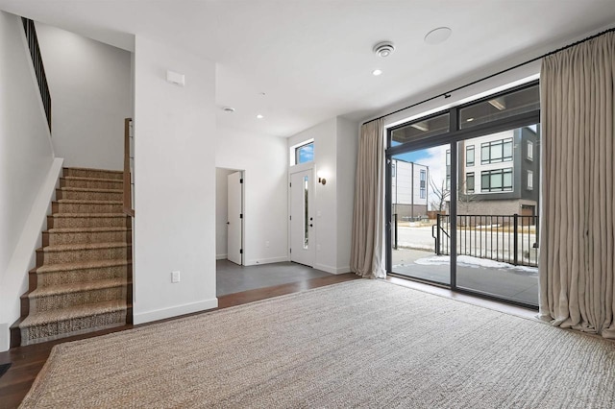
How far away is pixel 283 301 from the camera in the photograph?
3453 millimetres

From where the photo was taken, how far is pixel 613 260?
248 centimetres

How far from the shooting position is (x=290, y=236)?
650 centimetres

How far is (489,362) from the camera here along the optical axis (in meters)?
2.07

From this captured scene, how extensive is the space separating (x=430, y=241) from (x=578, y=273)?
2325 millimetres

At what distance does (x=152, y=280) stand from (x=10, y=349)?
3.64 ft

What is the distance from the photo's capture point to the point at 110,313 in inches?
107

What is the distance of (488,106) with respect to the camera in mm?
3650

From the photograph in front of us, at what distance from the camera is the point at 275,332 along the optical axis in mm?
2576

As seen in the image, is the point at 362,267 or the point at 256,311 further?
the point at 362,267

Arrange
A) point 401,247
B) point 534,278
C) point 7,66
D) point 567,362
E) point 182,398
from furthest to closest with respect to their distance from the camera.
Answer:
point 401,247
point 534,278
point 7,66
point 567,362
point 182,398

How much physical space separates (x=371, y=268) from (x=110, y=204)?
426cm

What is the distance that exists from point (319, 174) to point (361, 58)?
8.63ft

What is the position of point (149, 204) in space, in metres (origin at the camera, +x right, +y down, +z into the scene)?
(-1.68, -0.01, 2.87)

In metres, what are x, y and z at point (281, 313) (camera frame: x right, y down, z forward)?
(-0.30, 1.24, 3.06)

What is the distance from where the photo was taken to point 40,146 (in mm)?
3441

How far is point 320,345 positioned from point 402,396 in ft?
2.63

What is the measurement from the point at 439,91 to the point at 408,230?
2398mm

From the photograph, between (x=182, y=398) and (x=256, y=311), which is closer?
(x=182, y=398)

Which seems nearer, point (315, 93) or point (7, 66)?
point (7, 66)

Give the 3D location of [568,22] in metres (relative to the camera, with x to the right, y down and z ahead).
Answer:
(2.49, -1.74, 2.58)

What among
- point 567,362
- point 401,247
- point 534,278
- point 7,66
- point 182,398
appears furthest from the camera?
point 401,247

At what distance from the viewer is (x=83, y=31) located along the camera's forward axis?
2754 millimetres
